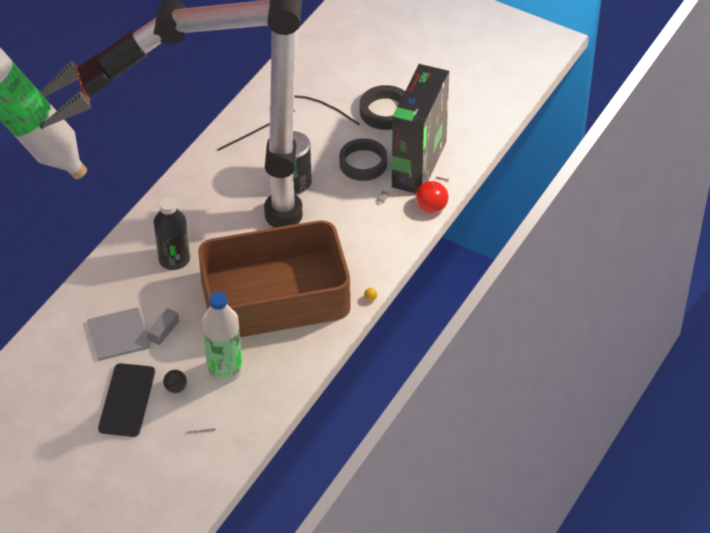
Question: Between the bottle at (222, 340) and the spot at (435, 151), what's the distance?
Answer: roughly 0.67 m

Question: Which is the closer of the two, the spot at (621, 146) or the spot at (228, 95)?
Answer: the spot at (621, 146)

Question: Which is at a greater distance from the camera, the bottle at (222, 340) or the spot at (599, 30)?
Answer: the spot at (599, 30)

